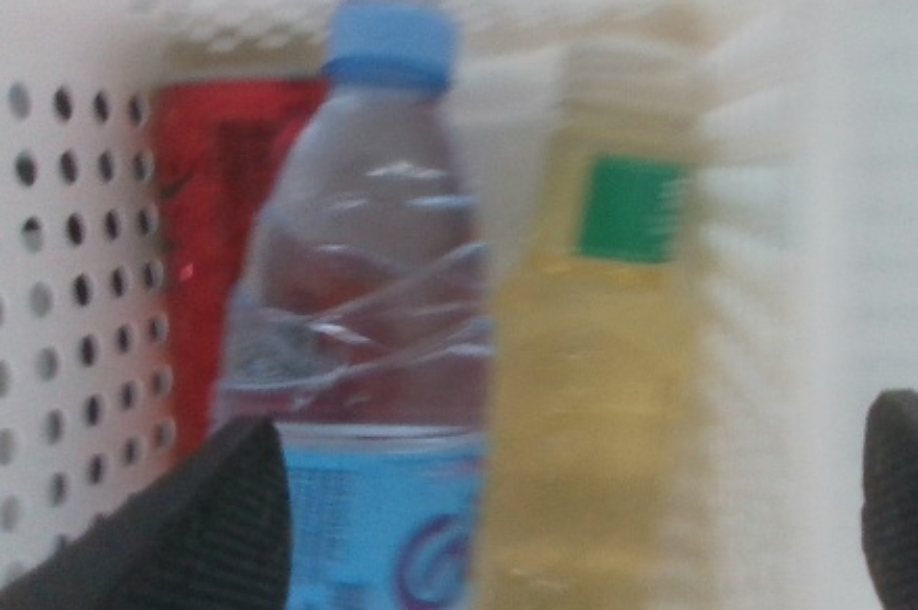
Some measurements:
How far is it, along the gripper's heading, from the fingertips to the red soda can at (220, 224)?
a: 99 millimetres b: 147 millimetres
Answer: b
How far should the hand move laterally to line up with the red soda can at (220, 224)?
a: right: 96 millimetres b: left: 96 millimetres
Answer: b
